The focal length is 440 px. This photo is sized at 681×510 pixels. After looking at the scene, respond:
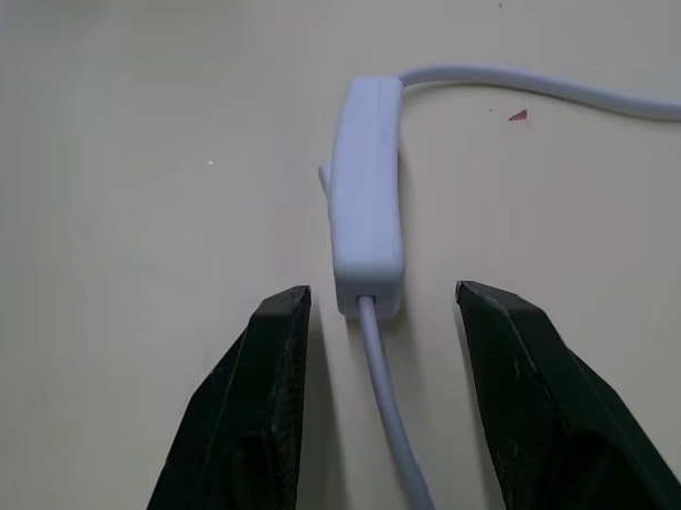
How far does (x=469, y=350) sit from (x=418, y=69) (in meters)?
0.089

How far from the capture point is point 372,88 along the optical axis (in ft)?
0.363

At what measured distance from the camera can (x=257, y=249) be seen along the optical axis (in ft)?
0.379

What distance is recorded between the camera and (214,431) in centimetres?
6.1

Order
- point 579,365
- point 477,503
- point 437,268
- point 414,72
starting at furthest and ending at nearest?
point 414,72
point 437,268
point 477,503
point 579,365

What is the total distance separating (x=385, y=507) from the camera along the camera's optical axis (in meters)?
0.088

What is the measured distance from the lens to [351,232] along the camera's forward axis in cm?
8.9

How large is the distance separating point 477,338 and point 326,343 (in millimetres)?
34

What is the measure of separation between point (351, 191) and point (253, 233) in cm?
3.5

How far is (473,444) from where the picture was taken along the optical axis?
0.304 ft

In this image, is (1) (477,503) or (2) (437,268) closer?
(1) (477,503)

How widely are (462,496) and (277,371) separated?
0.163 feet

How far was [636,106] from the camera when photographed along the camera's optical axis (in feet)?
0.451

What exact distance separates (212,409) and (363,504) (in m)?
0.043

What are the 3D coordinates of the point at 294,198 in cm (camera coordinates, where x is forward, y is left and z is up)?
(12.1, 1.3, 1.5)

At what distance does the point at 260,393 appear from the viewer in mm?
66

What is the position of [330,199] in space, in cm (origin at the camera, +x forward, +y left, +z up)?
(9.5, 0.2, 1.2)

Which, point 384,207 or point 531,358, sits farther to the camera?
point 384,207

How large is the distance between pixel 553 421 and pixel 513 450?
1.5cm

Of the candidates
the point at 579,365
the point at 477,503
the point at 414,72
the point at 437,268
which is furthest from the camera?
the point at 414,72

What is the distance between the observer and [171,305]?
4.36 inches

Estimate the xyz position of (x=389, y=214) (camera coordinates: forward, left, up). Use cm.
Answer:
(9.1, -1.0, 0.8)

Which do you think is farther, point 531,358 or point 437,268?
point 437,268
